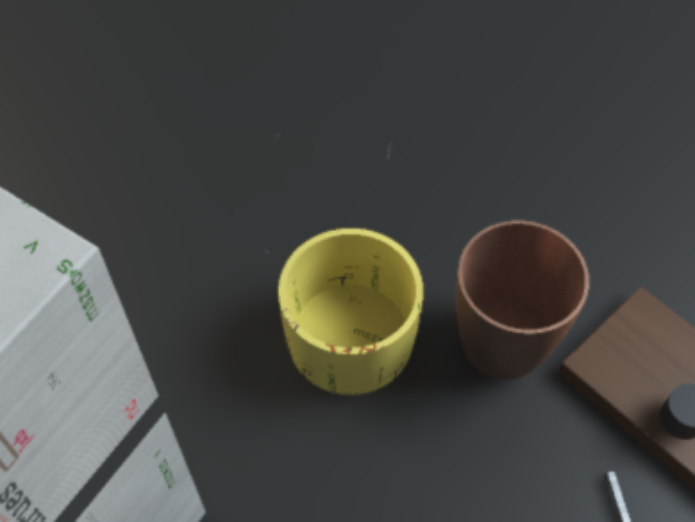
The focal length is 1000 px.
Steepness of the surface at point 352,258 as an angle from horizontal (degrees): 88 degrees
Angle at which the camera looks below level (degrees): 59 degrees
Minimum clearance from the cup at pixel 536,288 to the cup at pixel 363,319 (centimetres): 1.3 centimeters
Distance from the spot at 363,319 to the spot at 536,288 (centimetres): 7.4 centimeters
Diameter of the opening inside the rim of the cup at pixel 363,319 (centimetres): 5.1 centimeters
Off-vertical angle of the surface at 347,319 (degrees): 90 degrees
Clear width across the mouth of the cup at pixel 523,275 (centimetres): 4.6 centimeters
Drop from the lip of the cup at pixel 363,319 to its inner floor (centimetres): 3.9 centimeters
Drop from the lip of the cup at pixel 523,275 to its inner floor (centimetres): 4.8 centimeters
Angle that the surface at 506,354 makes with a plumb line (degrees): 6 degrees
